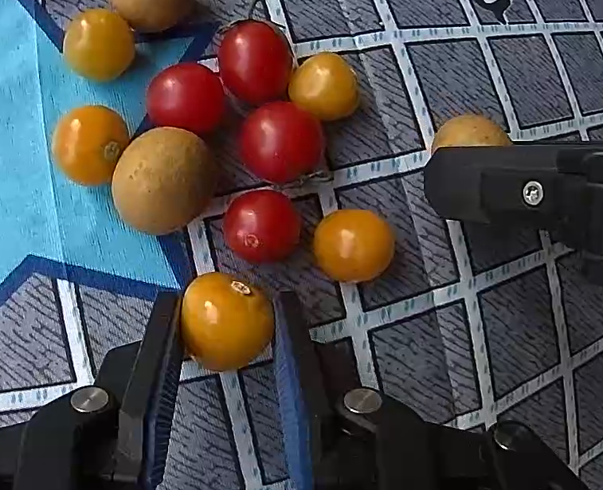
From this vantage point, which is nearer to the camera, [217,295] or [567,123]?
[217,295]

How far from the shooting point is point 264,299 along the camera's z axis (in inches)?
4.76

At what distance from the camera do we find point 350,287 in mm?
147

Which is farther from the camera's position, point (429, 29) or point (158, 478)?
point (429, 29)

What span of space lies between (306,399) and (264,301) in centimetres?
3.8

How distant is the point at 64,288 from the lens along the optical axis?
127mm

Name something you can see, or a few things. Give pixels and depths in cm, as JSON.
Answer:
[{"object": "longan", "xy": [468, 134], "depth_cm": 13.1}, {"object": "yellow cherry tomato", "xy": [225, 319], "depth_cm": 11.2}]

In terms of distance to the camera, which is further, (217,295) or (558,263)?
(558,263)

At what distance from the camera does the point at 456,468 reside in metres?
0.075

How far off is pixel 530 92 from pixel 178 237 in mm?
144

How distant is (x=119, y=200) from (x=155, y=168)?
0.045ft

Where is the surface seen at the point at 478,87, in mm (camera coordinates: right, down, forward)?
(67, -56, 167)

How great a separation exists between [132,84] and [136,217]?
0.047 m

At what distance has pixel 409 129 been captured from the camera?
0.513ft

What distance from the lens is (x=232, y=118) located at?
14.0 centimetres

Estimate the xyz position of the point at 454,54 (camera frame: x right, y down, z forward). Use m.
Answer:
(0.058, -0.068, 0.166)

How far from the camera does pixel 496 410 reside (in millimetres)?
154

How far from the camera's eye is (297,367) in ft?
0.316
